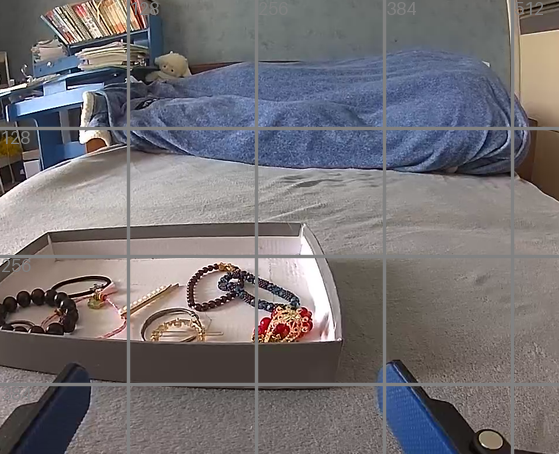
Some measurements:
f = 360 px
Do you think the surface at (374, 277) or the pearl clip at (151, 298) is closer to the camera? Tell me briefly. The nearer one is the pearl clip at (151, 298).
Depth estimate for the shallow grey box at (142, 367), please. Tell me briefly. 7.3 inches from the camera.
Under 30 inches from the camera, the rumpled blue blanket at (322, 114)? No
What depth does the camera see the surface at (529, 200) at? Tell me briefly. 26.6 inches.
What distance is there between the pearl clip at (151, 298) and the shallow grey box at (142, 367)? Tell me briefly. Around 4.0 inches.
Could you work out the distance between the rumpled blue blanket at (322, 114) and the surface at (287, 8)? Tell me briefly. Just about 38.6 inches.
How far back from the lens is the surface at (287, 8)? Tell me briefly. I'd say 61.8 inches.
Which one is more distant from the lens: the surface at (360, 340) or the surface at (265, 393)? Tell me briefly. The surface at (360, 340), I'd say.
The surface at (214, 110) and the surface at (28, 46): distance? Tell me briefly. Around 65.0 inches, point to point.
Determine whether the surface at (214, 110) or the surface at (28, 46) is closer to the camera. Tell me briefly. It's the surface at (214, 110).
